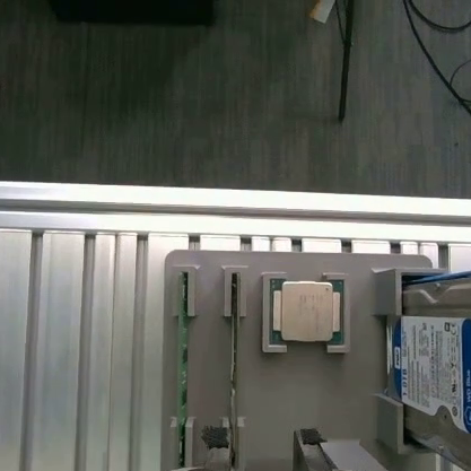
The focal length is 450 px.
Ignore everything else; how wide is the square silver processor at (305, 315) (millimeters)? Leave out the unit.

48

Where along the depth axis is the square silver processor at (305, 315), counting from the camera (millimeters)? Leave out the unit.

324

